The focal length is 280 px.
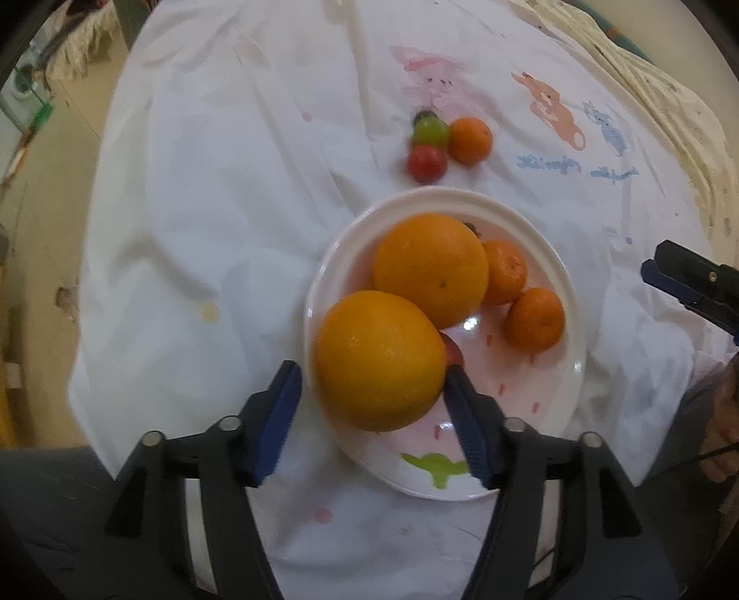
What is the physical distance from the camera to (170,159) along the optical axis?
13.2cm

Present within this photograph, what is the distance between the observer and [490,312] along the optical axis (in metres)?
0.186

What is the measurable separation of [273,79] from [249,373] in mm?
235

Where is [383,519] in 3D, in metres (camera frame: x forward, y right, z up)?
(0.125, 0.007, -0.127)

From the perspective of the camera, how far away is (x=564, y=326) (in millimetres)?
163

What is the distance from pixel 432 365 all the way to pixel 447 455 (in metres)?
0.086

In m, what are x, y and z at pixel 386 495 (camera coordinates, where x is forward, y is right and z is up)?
(0.133, 0.009, -0.113)

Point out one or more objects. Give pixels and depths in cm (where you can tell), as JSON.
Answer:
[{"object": "floor", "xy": [42, 240]}, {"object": "red fruit", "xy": [427, 164], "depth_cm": 18.8}, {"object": "mandarin", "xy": [470, 141], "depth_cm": 19.8}, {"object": "green fruit", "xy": [431, 132], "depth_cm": 19.3}, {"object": "white strawberry-print plate", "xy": [550, 277], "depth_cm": 18.7}]

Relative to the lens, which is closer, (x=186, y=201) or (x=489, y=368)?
(x=186, y=201)

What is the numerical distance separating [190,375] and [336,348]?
82 millimetres

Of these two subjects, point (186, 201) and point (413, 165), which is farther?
point (413, 165)

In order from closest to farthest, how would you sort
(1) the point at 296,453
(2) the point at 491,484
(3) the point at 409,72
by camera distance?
(2) the point at 491,484, (1) the point at 296,453, (3) the point at 409,72

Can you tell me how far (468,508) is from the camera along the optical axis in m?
0.135

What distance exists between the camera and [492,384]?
0.175 metres

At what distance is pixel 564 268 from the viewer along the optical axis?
182mm

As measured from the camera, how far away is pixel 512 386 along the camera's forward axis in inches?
6.94

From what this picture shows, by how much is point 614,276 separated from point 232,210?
35.8cm

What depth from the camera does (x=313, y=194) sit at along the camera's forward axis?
0.567ft
